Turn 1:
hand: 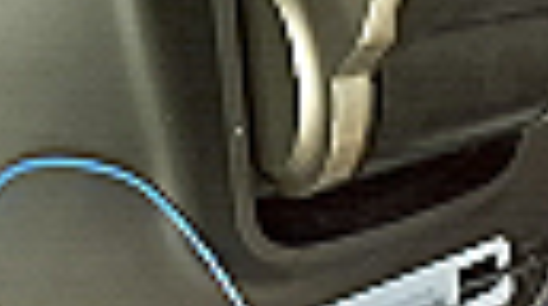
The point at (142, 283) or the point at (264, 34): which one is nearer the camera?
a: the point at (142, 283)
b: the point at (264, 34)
b
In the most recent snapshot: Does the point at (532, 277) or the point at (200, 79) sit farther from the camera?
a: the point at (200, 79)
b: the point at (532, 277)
b
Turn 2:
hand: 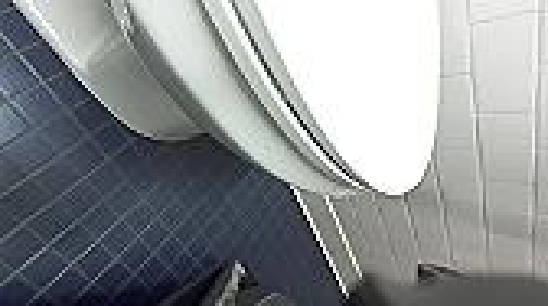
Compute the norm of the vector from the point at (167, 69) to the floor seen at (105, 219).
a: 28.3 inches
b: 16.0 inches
b
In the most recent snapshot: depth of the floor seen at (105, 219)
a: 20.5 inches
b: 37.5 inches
a
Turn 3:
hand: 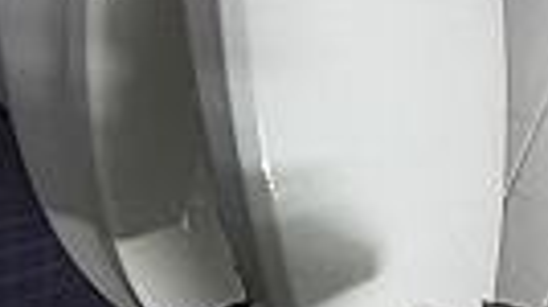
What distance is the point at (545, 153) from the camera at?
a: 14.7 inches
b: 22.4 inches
a
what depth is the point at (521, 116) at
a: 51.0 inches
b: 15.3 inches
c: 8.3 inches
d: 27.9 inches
b
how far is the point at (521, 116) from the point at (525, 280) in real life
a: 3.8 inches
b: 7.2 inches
b
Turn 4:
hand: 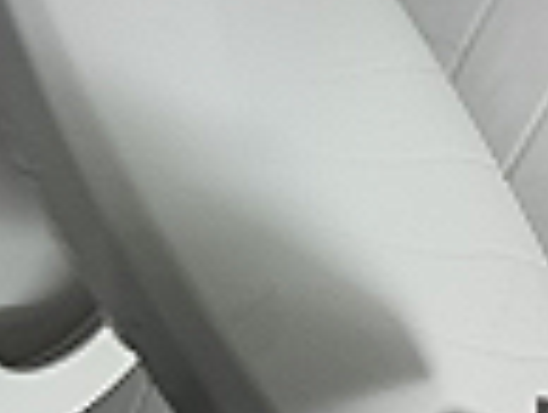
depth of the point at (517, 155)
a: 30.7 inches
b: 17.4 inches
b
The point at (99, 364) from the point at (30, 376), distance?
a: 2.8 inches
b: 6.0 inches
a
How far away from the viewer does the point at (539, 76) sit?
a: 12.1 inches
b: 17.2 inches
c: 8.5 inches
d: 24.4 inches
b
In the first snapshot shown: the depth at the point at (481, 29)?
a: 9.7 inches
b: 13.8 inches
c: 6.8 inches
a
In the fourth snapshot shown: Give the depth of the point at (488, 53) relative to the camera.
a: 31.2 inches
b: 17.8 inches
b
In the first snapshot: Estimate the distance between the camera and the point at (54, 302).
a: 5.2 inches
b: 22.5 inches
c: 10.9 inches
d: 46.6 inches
c
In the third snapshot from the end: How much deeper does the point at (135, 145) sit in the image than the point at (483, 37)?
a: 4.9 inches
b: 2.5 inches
a
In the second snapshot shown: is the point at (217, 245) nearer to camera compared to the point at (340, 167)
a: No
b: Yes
a
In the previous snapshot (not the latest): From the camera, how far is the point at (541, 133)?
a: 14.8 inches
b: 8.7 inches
a
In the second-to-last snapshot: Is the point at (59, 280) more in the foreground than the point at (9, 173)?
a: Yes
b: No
b
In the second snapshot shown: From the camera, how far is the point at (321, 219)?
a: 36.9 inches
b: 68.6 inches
a
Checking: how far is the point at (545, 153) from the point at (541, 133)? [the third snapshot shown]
0.9 inches
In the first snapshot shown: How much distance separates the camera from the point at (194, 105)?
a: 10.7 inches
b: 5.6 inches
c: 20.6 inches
a
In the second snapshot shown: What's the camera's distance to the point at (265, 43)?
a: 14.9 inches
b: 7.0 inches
b
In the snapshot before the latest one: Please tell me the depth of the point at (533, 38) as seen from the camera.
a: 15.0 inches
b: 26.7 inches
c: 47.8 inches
a
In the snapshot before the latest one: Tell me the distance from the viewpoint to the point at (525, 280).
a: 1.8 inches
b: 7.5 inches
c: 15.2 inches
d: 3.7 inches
c
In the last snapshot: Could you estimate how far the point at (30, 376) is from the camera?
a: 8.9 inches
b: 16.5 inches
b
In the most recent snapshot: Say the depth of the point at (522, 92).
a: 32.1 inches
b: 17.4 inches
b
